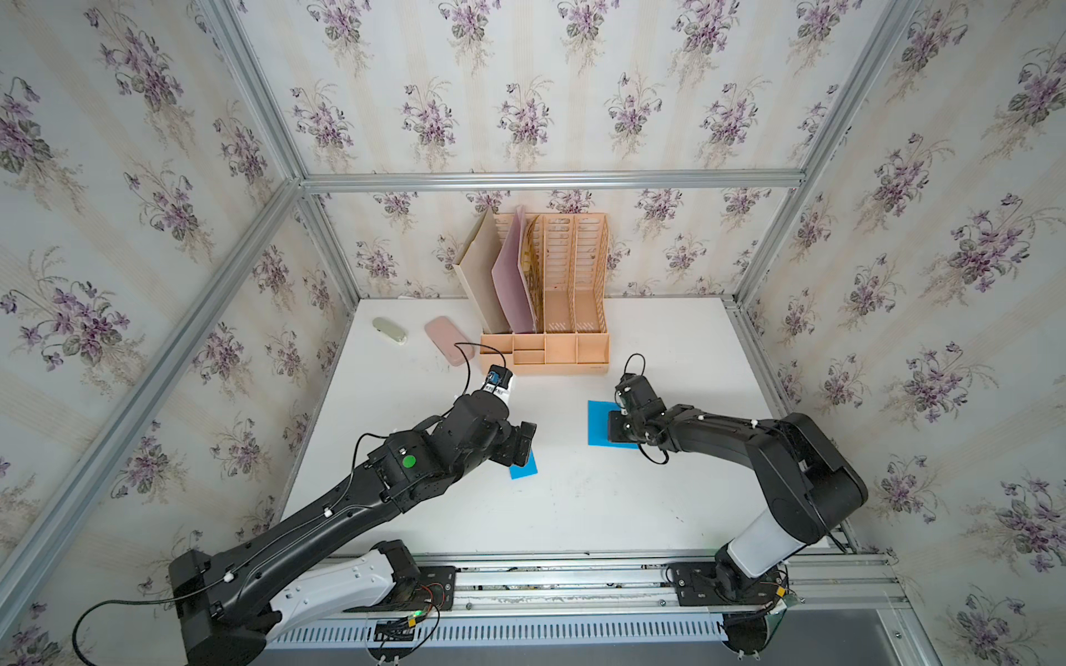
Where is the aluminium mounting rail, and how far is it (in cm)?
(562, 585), 76.5 cm
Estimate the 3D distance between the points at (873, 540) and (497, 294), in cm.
92.3
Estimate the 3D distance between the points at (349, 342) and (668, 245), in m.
0.935
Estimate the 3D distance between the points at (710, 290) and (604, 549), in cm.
84.5
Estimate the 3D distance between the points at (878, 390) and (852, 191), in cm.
41.5
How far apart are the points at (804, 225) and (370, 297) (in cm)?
122.0
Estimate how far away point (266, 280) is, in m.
0.873
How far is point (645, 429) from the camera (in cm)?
71.3
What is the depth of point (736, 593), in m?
0.664
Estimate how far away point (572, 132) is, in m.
0.921
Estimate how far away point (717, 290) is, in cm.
127.1
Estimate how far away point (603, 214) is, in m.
1.064
